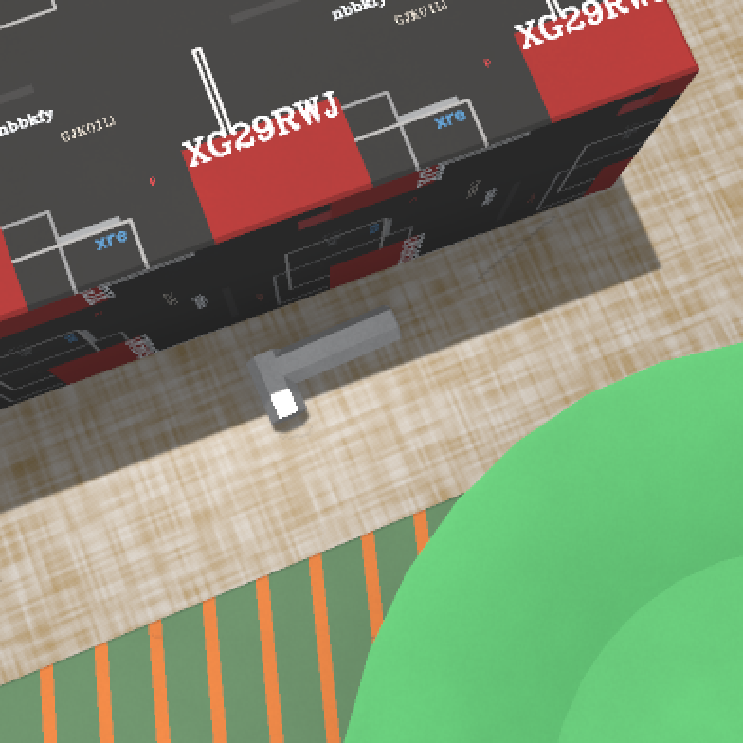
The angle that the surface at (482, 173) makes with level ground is 90°.
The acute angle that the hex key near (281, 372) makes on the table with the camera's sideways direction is 24°.
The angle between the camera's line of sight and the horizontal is 80°.
